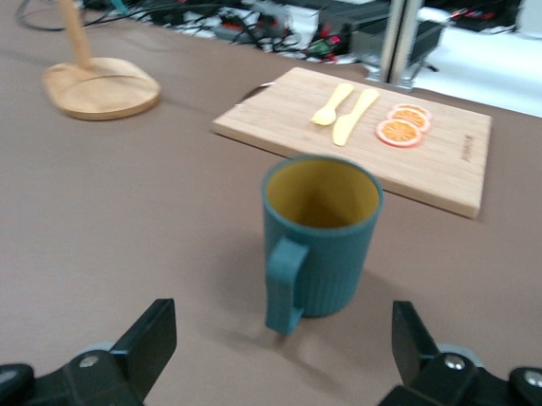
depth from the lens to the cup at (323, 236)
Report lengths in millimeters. 221 mm
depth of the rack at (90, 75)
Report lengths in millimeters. 566 mm
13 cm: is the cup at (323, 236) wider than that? No
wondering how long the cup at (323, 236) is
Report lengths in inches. 4.8 in
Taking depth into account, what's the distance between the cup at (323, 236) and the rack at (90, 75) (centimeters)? 52.6 cm
